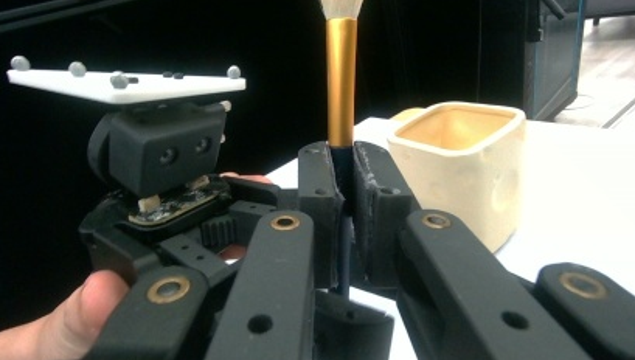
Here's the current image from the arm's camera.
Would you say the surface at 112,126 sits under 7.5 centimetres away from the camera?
no

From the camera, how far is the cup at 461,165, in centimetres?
22.4 centimetres

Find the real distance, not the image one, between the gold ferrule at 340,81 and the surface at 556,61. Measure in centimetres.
195.2 centimetres

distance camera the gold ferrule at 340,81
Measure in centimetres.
9.0 centimetres

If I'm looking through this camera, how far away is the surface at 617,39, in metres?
2.674 metres

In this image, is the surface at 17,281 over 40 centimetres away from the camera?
yes

